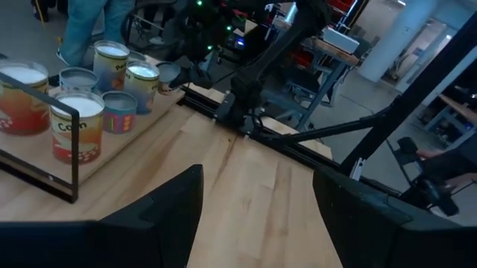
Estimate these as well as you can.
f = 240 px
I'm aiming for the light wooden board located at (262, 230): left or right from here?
It's right for the light wooden board located at (262, 230).

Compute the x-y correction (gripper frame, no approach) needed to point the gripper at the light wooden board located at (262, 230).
To line the gripper up with the light wooden board located at (262, 230) in its own frame, it should move 1.4 inches to the right and 11.5 inches down.

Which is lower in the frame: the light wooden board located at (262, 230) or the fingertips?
In the frame, the light wooden board located at (262, 230) appears lower than the fingertips.

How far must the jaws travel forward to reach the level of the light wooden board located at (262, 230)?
About 11.8 inches.

